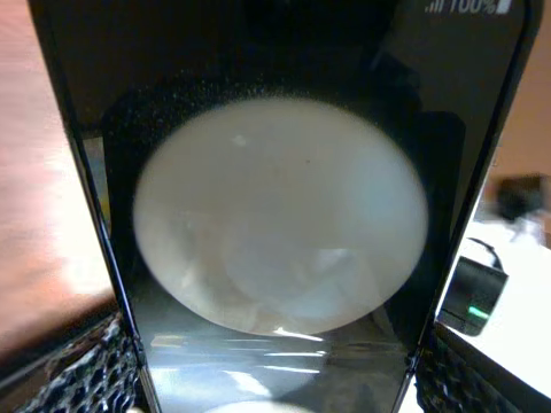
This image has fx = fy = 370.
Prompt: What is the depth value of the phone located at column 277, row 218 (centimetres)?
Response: 7.4

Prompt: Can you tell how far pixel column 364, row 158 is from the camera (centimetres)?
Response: 6.8

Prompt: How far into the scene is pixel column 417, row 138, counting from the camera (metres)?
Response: 0.066

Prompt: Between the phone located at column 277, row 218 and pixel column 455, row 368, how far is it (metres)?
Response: 0.049

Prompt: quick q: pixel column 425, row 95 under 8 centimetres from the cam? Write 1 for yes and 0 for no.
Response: 1

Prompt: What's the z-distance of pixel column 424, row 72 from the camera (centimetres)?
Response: 6.0

